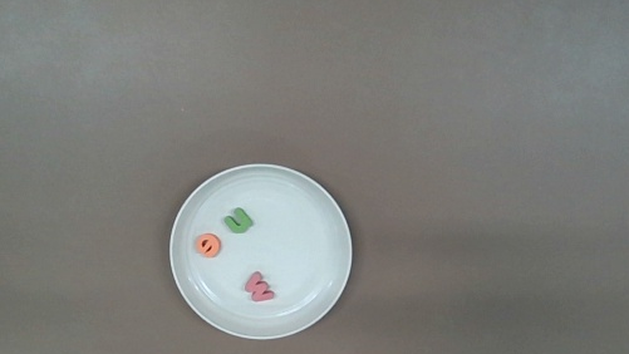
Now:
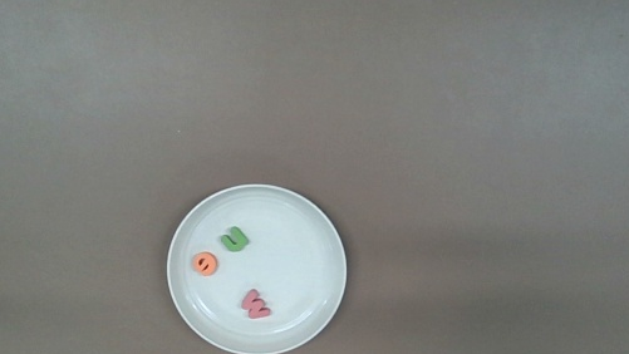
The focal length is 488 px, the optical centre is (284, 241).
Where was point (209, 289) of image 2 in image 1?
[212, 271]
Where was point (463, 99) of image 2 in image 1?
[474, 79]
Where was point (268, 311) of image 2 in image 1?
[271, 294]
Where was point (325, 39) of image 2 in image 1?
[333, 15]
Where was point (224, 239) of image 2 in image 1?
[227, 220]
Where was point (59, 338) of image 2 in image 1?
[60, 320]
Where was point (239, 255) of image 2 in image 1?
[242, 237]
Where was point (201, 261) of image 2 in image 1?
[204, 243]
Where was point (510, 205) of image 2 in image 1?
[519, 188]
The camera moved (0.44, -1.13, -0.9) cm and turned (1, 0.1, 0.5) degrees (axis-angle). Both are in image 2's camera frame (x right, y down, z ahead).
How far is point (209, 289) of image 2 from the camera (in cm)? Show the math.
Same point in image 1: (212, 271)
Lens distortion: small
Without the rotation = (212, 271) rotated by (-1, -0.1, -0.5) degrees = (211, 280)
Disparity in y = 280 - 289 = -9 px, too small to triangulate
Estimated depth ≈ 56.5 cm
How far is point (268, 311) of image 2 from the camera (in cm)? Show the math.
Same point in image 1: (271, 294)
Lens distortion: small
Without the rotation = (271, 294) rotated by (-1, -0.1, -0.5) degrees = (271, 303)
Disparity in y = 303 - 311 = -8 px, too small to triangulate
Estimated depth ≈ 56.9 cm
